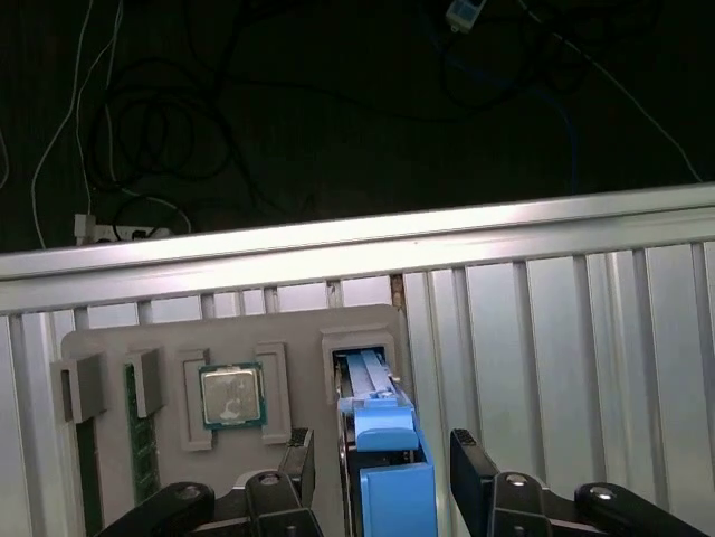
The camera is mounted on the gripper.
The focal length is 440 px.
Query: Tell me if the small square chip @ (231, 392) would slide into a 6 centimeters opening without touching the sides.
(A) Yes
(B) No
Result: (A)
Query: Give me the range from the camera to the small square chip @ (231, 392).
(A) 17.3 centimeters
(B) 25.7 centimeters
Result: (B)
